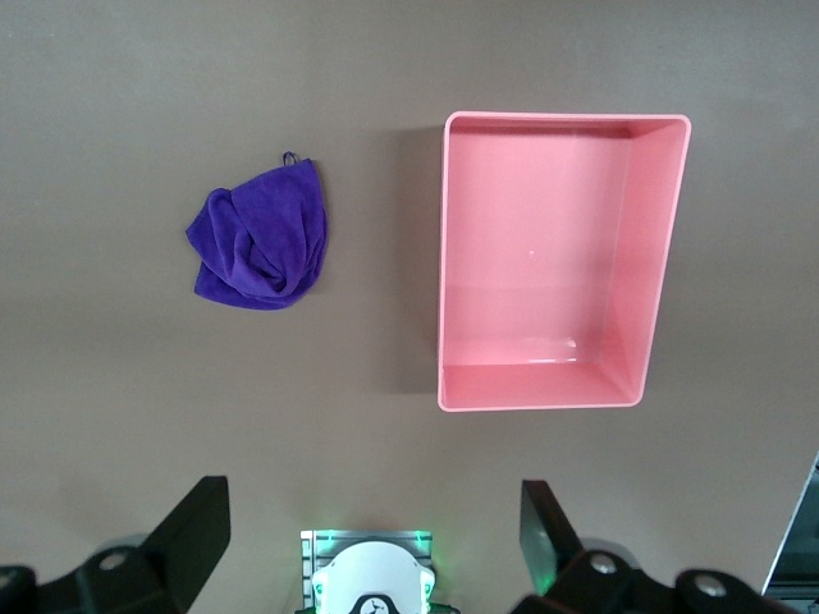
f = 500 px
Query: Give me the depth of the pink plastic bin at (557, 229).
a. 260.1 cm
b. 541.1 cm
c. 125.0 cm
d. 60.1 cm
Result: d. 60.1 cm
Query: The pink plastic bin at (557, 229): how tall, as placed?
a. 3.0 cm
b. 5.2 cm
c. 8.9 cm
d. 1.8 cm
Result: c. 8.9 cm
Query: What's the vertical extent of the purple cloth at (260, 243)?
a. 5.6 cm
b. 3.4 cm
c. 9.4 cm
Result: a. 5.6 cm
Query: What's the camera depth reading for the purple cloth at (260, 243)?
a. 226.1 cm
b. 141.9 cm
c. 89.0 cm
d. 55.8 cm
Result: d. 55.8 cm
